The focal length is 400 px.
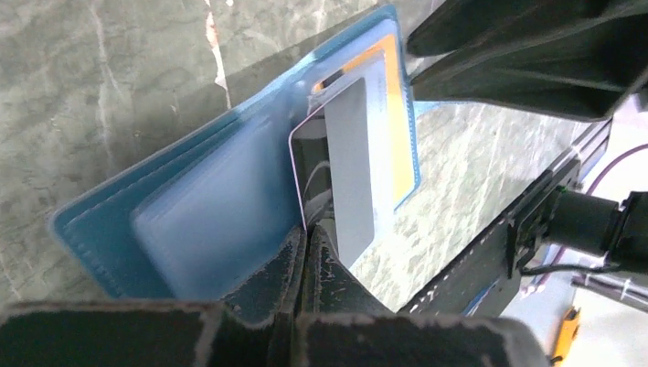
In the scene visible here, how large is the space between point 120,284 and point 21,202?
33 millimetres

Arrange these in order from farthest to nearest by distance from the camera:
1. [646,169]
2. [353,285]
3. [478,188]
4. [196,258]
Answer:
1. [646,169]
2. [478,188]
3. [196,258]
4. [353,285]

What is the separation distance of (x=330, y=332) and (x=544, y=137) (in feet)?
1.403

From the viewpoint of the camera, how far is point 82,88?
0.104 meters

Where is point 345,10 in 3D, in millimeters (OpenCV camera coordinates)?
(9, -71, 164)

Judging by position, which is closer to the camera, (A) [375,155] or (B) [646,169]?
(A) [375,155]

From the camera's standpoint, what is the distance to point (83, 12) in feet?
0.330

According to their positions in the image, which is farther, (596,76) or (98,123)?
(596,76)

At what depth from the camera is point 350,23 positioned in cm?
16.8

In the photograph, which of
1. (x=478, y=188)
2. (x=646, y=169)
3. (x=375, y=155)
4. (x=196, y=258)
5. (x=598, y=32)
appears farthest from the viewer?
(x=646, y=169)

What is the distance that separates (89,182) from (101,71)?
0.101ft

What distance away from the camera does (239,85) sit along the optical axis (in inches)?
5.41

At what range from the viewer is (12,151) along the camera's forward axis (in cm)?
9.7

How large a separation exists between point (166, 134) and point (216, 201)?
1.10 inches

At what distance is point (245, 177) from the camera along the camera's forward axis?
0.122m

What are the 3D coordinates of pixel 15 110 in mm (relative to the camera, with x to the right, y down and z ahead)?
(-75, -18, 96)

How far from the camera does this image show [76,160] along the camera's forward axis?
0.352ft

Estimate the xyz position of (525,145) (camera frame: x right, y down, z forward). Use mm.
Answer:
(184, -34, 358)

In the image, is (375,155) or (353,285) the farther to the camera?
(375,155)

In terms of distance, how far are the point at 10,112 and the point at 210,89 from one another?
54 mm

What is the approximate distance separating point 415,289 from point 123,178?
212mm

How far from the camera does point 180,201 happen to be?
0.355 ft

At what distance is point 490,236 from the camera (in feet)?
1.140
